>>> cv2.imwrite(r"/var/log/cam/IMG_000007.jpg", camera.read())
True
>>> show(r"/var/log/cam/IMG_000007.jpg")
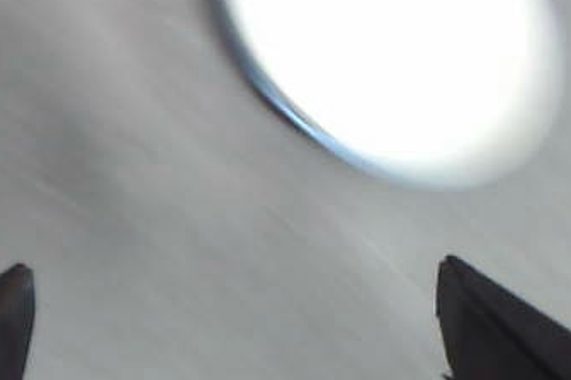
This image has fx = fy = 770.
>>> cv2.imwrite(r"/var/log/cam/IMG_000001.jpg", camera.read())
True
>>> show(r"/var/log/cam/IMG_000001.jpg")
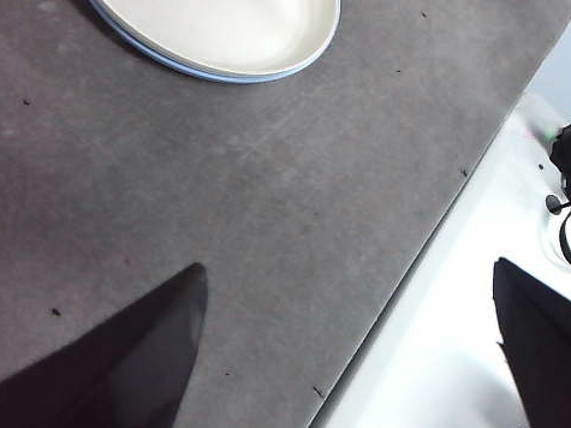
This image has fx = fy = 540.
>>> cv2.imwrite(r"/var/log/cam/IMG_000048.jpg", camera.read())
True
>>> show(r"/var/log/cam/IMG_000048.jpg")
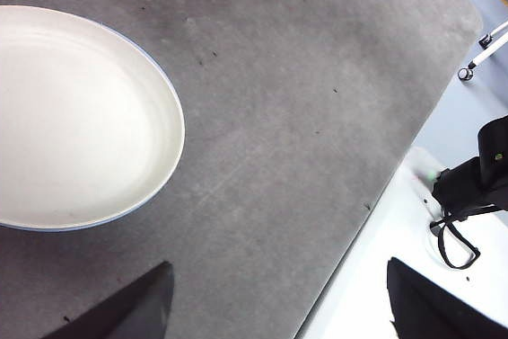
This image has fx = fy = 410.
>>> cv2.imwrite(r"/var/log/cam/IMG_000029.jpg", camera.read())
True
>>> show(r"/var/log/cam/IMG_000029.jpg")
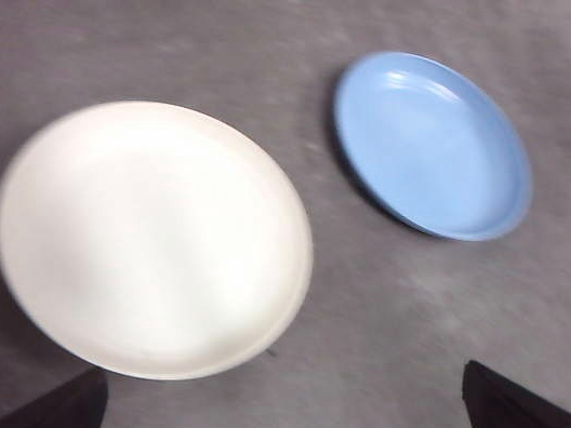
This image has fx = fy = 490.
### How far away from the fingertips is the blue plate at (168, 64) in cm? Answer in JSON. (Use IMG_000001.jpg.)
{"result_cm": 28.5}

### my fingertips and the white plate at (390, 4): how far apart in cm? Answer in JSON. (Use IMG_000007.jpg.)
{"result_cm": 35.9}

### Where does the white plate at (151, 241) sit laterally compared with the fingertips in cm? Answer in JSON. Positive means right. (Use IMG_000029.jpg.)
{"right_cm": -9.5}

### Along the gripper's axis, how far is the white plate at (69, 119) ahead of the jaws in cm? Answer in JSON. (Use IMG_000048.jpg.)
{"result_cm": 22.1}

